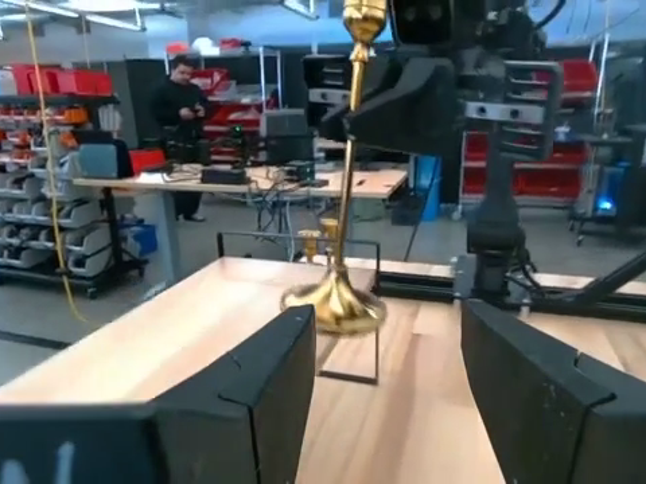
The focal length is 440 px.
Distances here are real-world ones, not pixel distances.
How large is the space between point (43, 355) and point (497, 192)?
7.673 ft

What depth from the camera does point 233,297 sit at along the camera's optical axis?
1.410 ft

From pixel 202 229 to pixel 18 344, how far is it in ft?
6.418

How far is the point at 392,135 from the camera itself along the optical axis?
257mm

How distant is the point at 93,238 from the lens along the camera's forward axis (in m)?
2.821

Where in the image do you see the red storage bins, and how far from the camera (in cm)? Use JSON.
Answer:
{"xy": [20, 82], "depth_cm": 254.9}

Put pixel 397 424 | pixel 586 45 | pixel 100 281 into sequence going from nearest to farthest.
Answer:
1. pixel 397 424
2. pixel 100 281
3. pixel 586 45

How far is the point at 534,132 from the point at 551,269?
3.134 metres

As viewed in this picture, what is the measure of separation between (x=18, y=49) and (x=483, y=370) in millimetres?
5948

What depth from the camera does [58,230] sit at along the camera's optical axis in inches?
105.10

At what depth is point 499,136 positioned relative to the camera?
0.267 metres

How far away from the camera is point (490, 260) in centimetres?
70.5

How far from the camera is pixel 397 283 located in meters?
0.787

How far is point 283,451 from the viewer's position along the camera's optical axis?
75 mm

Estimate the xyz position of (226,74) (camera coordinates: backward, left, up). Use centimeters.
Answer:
(-457.4, 98.4, 172.9)

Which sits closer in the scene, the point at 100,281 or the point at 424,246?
the point at 100,281

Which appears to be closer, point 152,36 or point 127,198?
point 127,198

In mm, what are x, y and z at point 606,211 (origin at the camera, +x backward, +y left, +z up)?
(-3930, -2684, 287)
